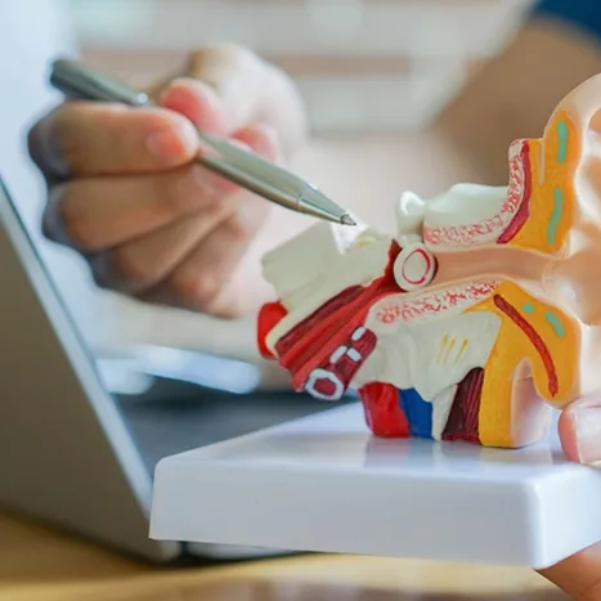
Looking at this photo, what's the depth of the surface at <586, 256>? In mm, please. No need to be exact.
467mm
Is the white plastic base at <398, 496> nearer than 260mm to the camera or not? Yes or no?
no
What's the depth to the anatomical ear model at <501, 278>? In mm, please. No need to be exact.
470mm
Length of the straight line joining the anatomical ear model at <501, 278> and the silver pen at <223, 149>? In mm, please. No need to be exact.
124mm
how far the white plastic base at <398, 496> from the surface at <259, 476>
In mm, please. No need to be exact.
36mm
